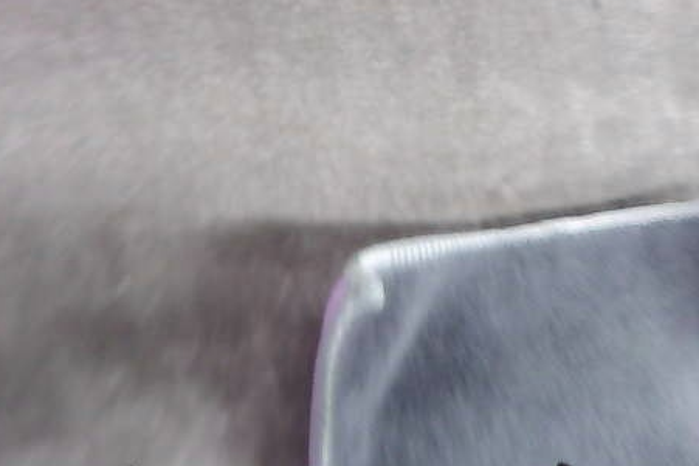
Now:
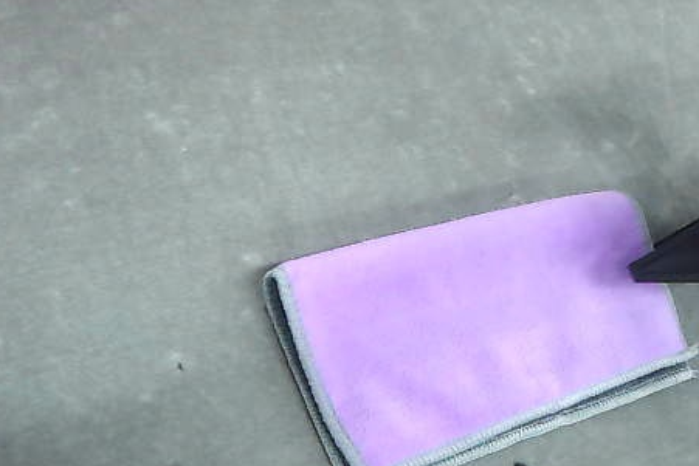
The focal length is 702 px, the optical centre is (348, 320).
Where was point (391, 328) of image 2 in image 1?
out of view
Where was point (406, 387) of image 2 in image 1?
out of view
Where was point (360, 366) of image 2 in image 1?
out of view
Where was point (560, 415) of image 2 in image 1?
out of view
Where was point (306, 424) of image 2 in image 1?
out of view
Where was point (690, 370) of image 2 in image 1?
out of view
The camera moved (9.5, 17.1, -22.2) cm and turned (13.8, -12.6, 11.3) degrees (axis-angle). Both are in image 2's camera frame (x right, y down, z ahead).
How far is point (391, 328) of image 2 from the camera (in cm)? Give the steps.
In image 1: out of view, so can't triangulate
Estimated depth ≈ 35.5 cm
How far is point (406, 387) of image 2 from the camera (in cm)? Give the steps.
In image 1: out of view, so can't triangulate
Estimated depth ≈ 34.7 cm
